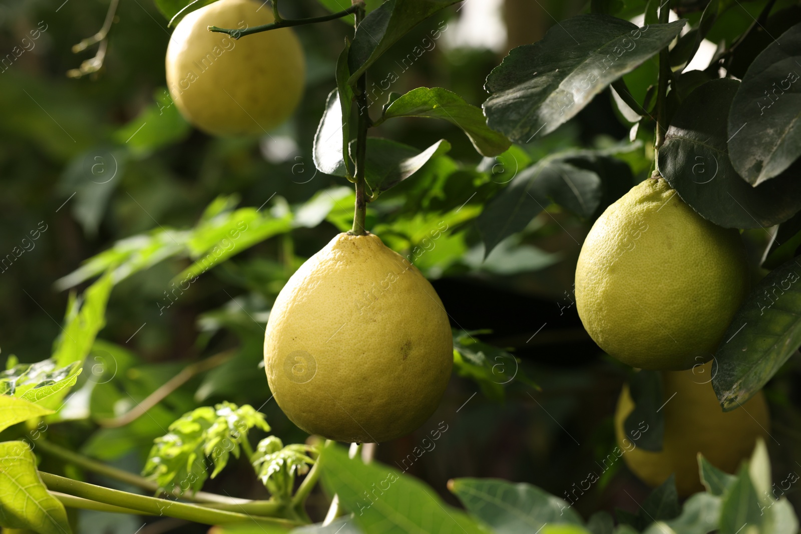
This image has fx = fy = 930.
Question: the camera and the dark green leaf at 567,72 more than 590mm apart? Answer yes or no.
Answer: no

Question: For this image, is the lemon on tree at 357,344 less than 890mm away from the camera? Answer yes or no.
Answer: yes

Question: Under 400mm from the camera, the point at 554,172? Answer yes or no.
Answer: no

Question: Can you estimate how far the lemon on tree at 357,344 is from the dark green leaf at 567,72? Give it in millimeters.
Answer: 151mm

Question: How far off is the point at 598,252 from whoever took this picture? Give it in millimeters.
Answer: 434mm

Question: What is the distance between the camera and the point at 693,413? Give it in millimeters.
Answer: 581mm

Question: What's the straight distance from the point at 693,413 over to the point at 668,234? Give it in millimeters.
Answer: 200mm

